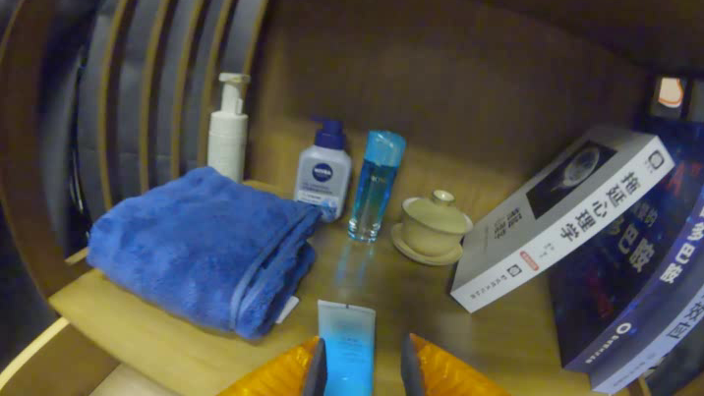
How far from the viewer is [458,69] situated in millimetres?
328

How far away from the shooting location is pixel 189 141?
33.1 cm

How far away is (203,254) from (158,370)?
0.098m

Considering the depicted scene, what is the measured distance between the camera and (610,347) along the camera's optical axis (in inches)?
6.56

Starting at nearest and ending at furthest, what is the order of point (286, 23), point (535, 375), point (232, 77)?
point (535, 375)
point (232, 77)
point (286, 23)

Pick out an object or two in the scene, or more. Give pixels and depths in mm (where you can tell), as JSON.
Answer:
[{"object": "saucer", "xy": [423, 253], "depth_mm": 316}, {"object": "light blue tube", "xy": [347, 360], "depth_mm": 172}, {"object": "dark cap", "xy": [330, 136], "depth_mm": 335}, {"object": "folded blue towel", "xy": [205, 247], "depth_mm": 200}, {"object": "wooden countertop", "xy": [175, 345], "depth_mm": 174}, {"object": "clear blue bottle", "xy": [377, 183]}]

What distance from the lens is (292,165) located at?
42.6cm

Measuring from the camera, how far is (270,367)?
0.104 meters

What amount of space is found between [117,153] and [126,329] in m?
0.425

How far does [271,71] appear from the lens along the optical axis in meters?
0.381

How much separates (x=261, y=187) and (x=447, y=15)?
35.2 centimetres

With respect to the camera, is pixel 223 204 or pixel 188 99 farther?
pixel 188 99

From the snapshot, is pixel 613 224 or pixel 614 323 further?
pixel 613 224

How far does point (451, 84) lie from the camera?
1.104 ft

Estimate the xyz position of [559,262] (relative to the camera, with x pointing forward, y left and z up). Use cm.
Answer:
(32.7, -25.4, -8.7)

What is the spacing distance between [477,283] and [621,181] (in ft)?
0.508

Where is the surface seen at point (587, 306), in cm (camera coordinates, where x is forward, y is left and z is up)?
(21.4, -20.9, -10.7)

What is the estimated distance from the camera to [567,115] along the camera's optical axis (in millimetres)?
309
